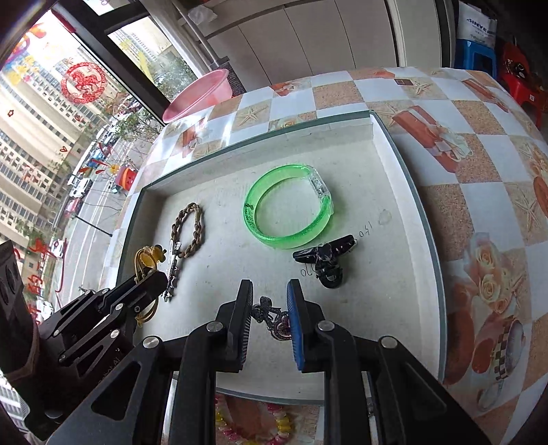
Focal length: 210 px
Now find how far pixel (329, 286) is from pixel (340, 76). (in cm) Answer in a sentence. Pixel (340, 76) and pixel (329, 286) are 30.5 cm apart.
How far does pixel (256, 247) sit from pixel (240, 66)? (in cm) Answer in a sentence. The distance separating pixel (240, 66) and pixel (256, 247) is roughly 140.0 cm.
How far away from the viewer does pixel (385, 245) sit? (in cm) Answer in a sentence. From where the picture was taken, pixel (385, 245) is about 13.3 cm away.
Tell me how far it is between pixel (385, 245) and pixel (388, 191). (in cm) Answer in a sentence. Pixel (385, 245) and pixel (388, 191) sit about 4.7 cm from each other.
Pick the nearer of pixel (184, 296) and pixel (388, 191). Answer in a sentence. Between pixel (184, 296) and pixel (388, 191), the one that comes first in depth is pixel (388, 191).
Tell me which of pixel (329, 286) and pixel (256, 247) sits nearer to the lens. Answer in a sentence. Comparing pixel (329, 286) with pixel (256, 247), the nearer to the camera is pixel (329, 286).
